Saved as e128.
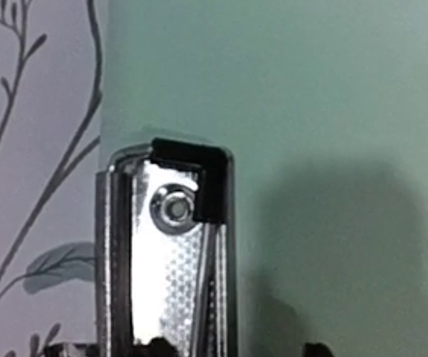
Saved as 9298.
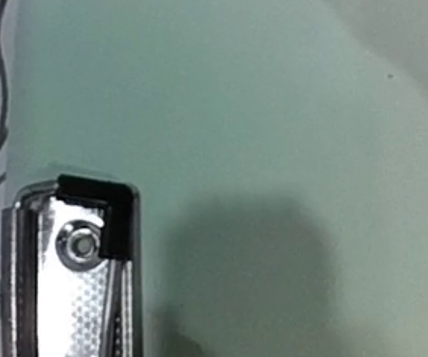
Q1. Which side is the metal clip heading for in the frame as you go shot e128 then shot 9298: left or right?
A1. left

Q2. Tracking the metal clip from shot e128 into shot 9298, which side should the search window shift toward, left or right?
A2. left

